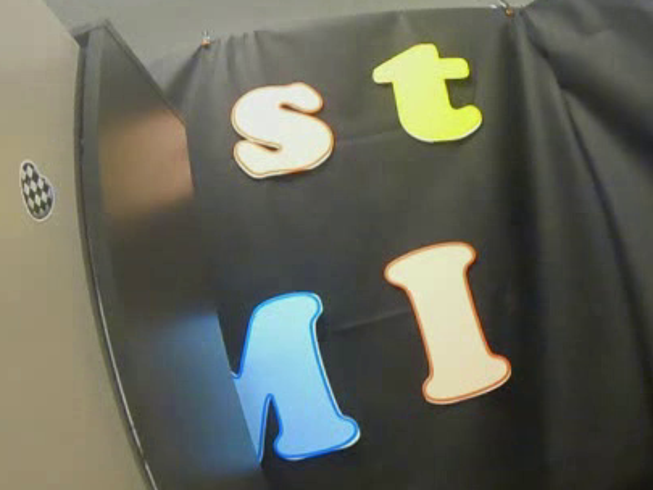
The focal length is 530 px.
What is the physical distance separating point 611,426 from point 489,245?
1.402ft

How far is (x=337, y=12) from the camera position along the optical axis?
1074 millimetres

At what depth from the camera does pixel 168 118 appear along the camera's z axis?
608 mm

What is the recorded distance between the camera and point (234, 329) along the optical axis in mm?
819

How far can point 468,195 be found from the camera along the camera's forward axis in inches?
35.94

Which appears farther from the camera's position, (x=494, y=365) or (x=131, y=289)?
(x=494, y=365)

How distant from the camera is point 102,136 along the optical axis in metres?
0.376

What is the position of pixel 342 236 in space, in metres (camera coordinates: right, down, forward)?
(0.027, -0.017, 0.883)

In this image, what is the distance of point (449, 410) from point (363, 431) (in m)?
0.153

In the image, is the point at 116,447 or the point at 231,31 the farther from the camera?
the point at 231,31

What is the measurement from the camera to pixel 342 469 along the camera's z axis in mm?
763

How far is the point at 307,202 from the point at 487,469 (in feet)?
2.028

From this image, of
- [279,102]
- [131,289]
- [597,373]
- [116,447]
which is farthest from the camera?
[279,102]

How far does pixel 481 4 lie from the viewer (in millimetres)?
1094

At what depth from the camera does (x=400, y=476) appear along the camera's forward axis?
2.515ft

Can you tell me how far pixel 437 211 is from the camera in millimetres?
905

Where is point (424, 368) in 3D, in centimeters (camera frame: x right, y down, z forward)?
(16.3, 23.3, 82.3)

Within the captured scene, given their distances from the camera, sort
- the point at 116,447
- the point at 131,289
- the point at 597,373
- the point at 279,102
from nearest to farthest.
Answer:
the point at 116,447
the point at 131,289
the point at 597,373
the point at 279,102

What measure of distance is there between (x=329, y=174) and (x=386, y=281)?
239 millimetres

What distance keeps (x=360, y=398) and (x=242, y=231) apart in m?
0.374

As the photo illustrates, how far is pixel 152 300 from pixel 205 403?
13.7 centimetres

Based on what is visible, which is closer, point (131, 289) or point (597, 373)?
point (131, 289)

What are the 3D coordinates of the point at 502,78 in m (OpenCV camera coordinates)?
(0.340, -0.416, 0.996)
